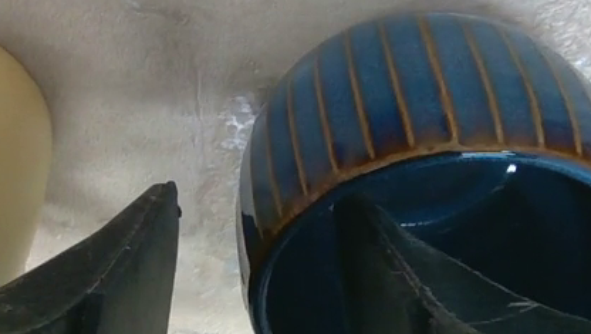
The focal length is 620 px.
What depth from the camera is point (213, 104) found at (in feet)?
0.549

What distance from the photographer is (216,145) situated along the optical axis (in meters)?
0.176

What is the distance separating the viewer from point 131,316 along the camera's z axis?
3.79 inches

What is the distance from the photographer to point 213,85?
0.539 ft

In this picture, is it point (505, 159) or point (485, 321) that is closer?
point (485, 321)

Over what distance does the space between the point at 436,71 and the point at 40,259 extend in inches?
5.84

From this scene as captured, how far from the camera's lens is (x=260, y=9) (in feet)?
0.497

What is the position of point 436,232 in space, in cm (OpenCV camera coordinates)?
(4.0, 1.8, 18.0)

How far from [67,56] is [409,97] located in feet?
0.311

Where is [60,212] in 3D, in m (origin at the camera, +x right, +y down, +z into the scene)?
(-0.074, 0.014, 0.191)

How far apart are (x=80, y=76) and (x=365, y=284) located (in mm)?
99

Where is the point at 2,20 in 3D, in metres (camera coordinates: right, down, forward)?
(-0.076, -0.038, 0.154)

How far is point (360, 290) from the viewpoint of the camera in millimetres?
116

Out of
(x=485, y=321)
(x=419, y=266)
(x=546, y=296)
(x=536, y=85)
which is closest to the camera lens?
(x=485, y=321)

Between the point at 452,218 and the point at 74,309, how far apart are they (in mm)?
126

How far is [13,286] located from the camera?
0.085 meters

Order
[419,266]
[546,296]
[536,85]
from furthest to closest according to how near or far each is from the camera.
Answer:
[546,296], [536,85], [419,266]

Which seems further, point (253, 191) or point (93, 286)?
point (253, 191)

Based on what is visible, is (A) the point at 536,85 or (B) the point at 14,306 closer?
(B) the point at 14,306

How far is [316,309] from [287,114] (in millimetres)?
50

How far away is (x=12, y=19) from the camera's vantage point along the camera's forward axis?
6.05 inches

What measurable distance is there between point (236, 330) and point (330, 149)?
4.88 inches

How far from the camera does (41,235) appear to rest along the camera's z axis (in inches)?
7.73
